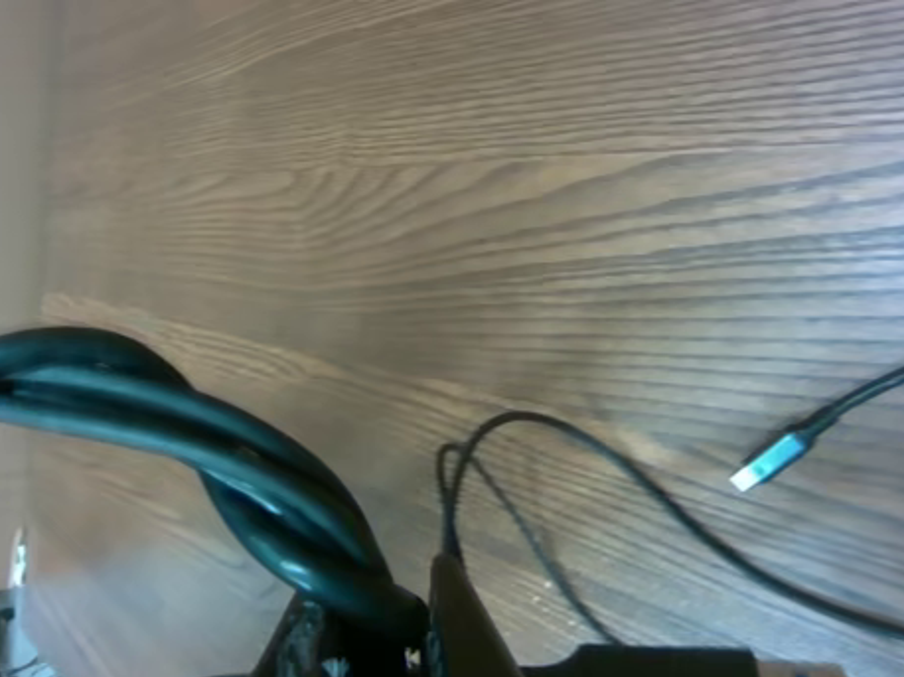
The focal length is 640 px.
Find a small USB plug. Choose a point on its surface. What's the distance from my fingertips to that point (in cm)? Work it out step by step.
Where the fingertips would meet: pixel (409, 587), depth ≈ 9.5 cm
Small USB plug: pixel (782, 452), depth ≈ 24.4 cm
Forward = object depth - fingertip depth = 24.4 - 9.5 = 14.9 cm
Right of the fingertips ≈ 14.3 cm
Down from the fingertips ≈ 0.4 cm
Distance = √(forward² + right² + down²) = √(14.9² + 14.3² + 0.4²) = 20.7 cm
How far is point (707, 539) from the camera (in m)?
0.263
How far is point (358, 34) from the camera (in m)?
0.407
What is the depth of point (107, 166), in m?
0.652
